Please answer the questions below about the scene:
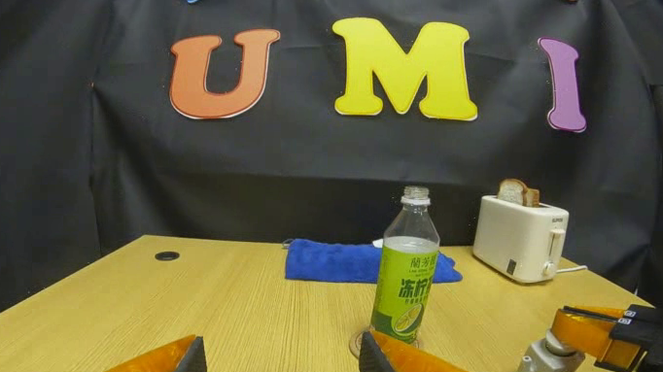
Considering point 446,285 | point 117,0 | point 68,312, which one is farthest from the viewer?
point 117,0

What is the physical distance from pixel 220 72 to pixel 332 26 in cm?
30.5

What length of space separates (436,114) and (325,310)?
0.546 meters

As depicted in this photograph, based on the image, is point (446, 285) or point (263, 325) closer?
point (263, 325)

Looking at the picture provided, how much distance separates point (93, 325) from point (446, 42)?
36.82 inches

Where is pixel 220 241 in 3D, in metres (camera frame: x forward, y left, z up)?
(0.676, 0.260, -0.147)

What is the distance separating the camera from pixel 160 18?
0.659 metres

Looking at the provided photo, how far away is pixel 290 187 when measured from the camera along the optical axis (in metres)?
0.678

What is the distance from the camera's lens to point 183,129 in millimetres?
662

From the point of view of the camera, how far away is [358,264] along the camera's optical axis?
1.824ft

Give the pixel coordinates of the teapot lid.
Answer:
[555, 344]

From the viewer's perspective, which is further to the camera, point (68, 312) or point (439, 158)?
point (439, 158)

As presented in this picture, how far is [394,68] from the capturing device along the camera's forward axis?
0.674 metres

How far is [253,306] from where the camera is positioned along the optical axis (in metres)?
0.386

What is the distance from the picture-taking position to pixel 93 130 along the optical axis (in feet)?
2.063

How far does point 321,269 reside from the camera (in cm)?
53.4

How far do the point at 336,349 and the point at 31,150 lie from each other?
78.6cm

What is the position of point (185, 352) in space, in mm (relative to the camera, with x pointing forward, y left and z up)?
(108, 64, -86)
